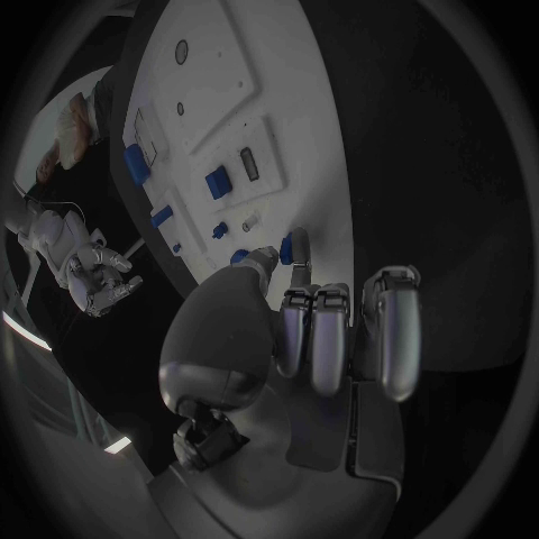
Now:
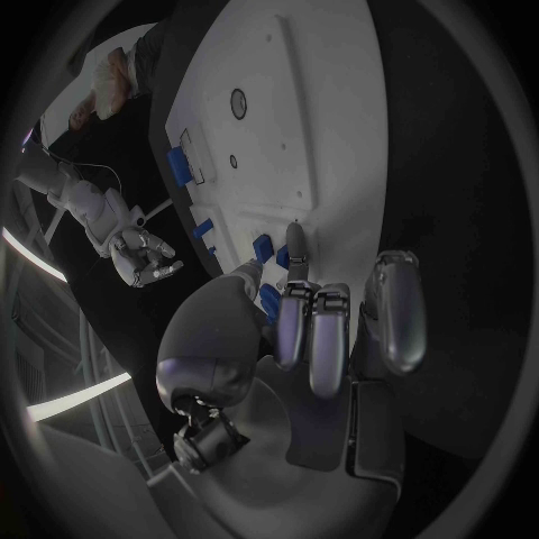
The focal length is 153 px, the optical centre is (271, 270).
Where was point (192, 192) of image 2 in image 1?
[150, 193]
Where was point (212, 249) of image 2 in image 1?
[177, 248]
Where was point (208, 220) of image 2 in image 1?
[166, 208]
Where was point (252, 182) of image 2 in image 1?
[198, 114]
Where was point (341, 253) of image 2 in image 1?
[299, 126]
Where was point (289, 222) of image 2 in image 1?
[238, 132]
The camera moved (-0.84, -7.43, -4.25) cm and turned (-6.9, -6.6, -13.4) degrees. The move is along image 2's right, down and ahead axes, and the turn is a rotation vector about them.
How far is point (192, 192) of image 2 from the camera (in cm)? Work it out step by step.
Match in image 1: (150, 193)
Lens distortion: too large to triangulate
Depth ≈ 30.0 cm
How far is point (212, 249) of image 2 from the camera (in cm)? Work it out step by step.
Match in image 1: (177, 248)
Lens distortion: too large to triangulate
Depth ≈ 32.6 cm
